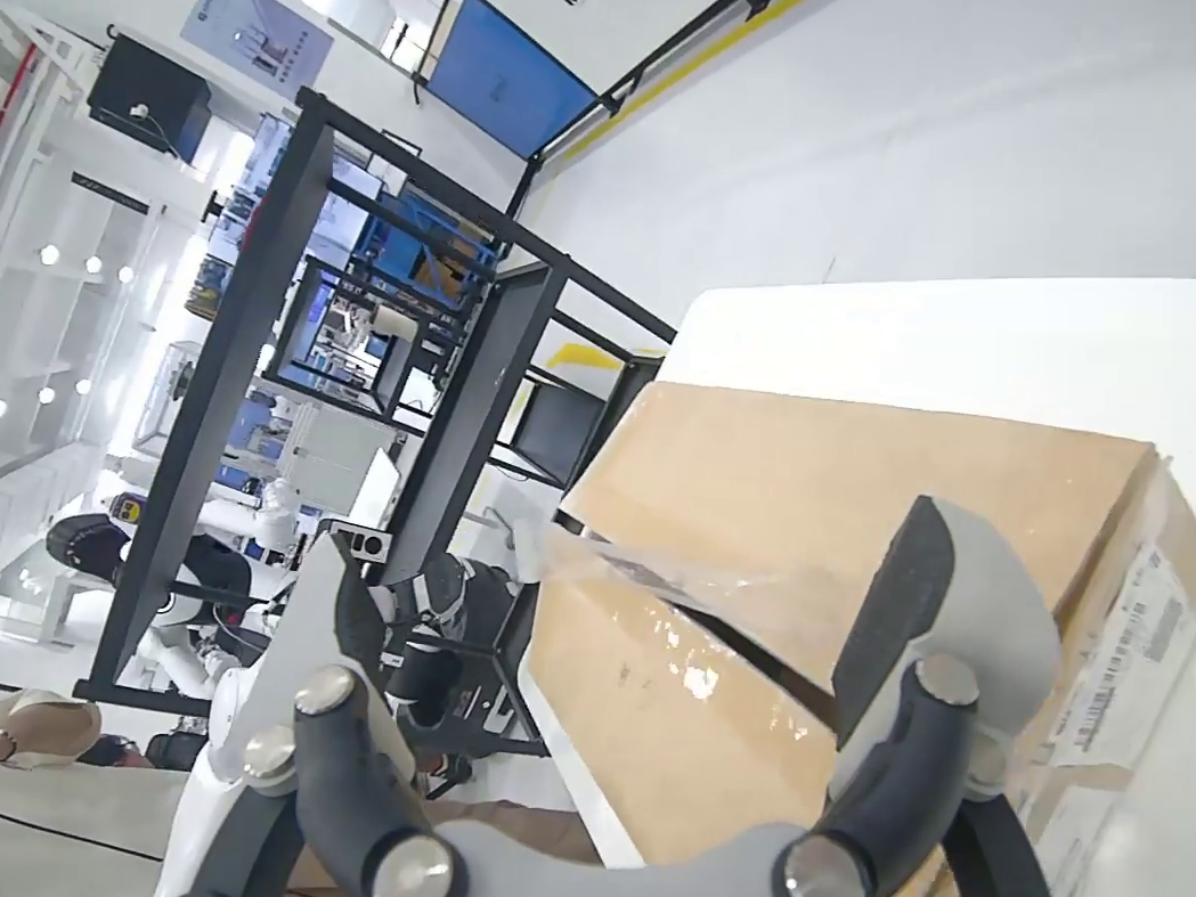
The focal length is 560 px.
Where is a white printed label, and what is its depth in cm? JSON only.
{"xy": [1149, 632], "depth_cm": 20.1}
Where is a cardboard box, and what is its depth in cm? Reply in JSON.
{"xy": [784, 494], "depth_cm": 25.6}
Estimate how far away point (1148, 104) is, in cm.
88.3
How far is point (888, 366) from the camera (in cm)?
44.3
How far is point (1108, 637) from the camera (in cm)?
18.1
